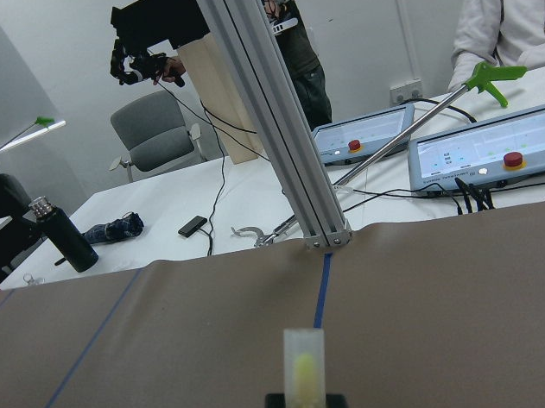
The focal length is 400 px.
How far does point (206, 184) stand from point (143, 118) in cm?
147.7

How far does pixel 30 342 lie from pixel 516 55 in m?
1.627

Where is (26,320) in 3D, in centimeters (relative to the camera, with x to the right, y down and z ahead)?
(-49.9, 23.7, 80.5)

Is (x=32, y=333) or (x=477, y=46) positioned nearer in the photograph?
(x=32, y=333)

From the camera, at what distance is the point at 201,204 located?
1.177m

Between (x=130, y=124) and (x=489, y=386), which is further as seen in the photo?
(x=130, y=124)

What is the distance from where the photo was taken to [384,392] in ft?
1.288

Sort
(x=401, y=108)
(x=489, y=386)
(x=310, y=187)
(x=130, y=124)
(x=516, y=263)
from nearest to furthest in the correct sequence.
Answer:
1. (x=489, y=386)
2. (x=516, y=263)
3. (x=310, y=187)
4. (x=401, y=108)
5. (x=130, y=124)

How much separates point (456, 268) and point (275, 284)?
0.804 feet

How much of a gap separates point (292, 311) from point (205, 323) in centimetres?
13.7

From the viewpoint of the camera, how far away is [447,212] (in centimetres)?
72.1

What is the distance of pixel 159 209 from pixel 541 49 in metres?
1.306

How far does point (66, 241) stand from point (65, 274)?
0.414ft

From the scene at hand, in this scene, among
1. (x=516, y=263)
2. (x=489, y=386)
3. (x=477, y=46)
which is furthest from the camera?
(x=477, y=46)

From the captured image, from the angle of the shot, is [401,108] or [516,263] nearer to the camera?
[516,263]

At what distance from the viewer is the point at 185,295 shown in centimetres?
65.7

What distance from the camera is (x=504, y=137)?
0.790 m

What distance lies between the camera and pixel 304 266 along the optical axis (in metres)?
0.594

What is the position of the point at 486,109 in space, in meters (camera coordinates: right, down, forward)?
(0.512, -0.225, 0.950)

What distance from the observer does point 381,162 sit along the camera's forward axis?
958 millimetres

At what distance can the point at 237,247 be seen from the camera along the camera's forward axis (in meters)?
0.910

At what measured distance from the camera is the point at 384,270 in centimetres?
52.3

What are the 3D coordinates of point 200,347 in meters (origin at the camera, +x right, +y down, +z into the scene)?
(-0.098, 0.196, 0.547)
